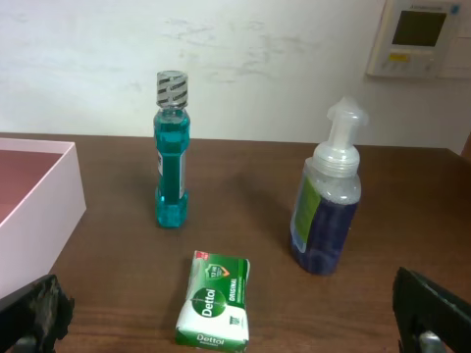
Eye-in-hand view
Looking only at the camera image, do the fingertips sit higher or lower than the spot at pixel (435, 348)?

higher

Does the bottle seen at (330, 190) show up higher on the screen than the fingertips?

yes

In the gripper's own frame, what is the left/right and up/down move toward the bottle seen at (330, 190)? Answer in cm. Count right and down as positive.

+10.6, +6.4

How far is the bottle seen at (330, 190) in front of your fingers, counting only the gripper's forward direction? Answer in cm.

19.2

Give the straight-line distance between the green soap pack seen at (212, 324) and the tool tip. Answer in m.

0.168

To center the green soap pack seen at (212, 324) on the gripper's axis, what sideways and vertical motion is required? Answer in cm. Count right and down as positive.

-0.3, +13.3

